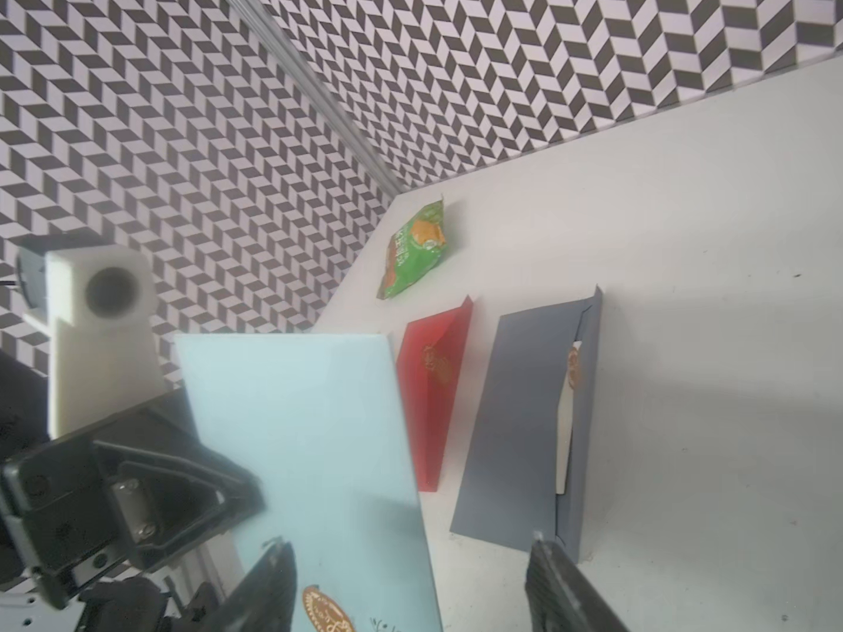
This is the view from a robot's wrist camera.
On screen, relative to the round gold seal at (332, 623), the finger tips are higher.
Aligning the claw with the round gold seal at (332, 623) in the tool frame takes 2.2 cm left and 6.8 cm down.
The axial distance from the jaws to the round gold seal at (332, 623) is 2.4 cm.
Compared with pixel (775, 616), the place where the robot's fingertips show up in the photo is higher.
